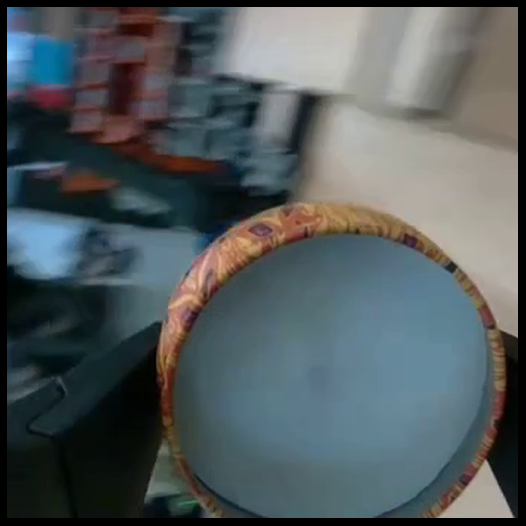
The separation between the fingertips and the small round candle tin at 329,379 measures 0.02 m.
